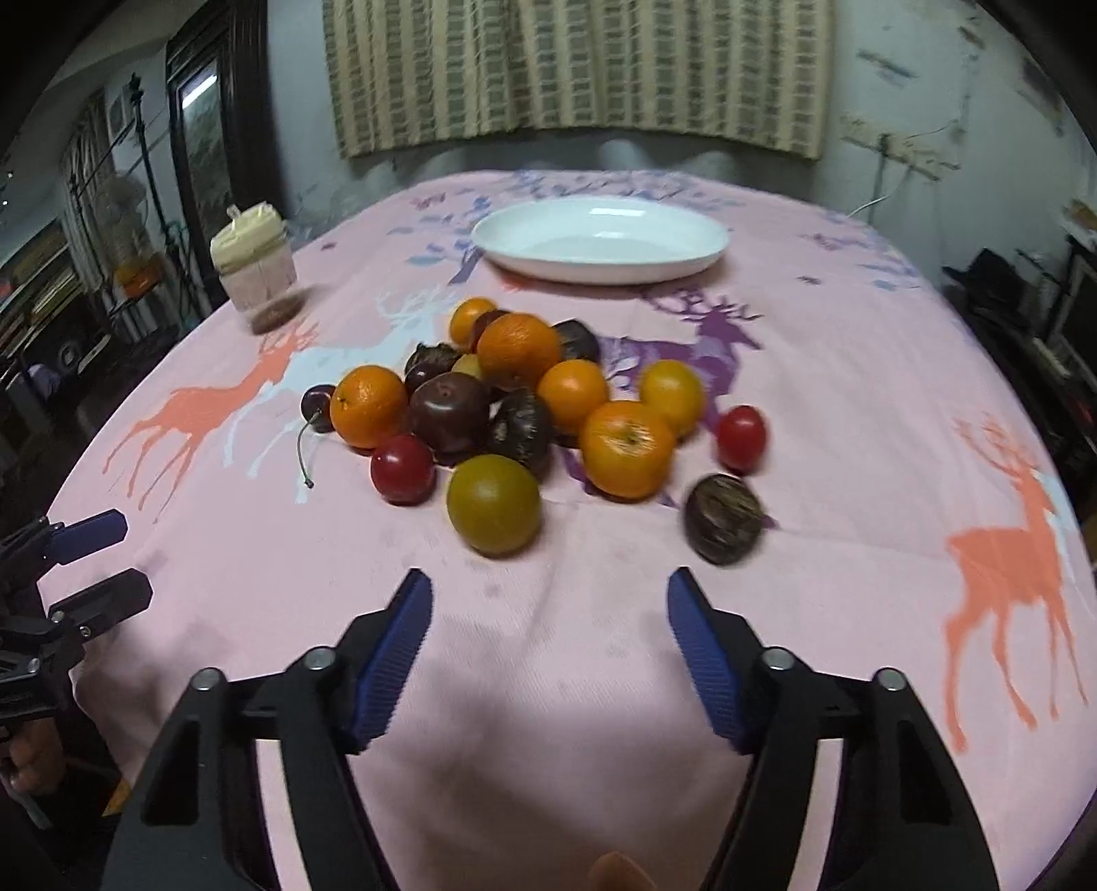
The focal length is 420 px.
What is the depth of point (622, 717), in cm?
12.1
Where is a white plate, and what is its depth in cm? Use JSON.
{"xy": [584, 239], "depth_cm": 40.2}
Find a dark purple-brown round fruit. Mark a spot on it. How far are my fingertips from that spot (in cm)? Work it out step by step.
Where the fingertips would meet: at (554, 583), depth ≈ 12.9 cm
Dark purple-brown round fruit: at (451, 406), depth ≈ 18.7 cm
Ahead = object depth − fingertip depth = 18.7 − 12.9 = 5.8 cm
Right of the fingertips ≈ -4.6 cm
Down from the fingertips ≈ -6.4 cm
Total distance = √(ahead² + right² + down²) = √(5.8² + (-4.6)² + (-6.4)²) = 9.8 cm
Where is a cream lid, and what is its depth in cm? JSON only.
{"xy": [257, 230], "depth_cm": 26.9}
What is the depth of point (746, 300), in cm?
30.6
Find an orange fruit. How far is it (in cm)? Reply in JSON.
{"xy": [371, 397], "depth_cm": 19.4}
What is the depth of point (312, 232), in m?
1.159
